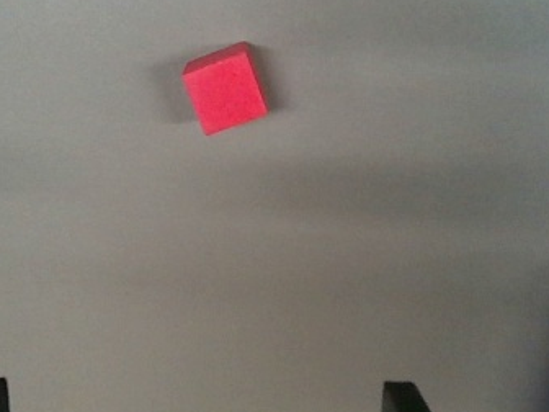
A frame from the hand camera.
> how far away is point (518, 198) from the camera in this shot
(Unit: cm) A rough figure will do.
Roughly 37 centimetres
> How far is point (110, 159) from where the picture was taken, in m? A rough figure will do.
Roughly 0.35 metres
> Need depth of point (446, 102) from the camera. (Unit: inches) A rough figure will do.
Roughly 14 inches
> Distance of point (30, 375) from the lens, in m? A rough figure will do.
Roughly 0.41 metres
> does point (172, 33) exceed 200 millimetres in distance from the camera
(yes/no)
Yes
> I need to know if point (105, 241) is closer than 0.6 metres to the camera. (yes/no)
Yes
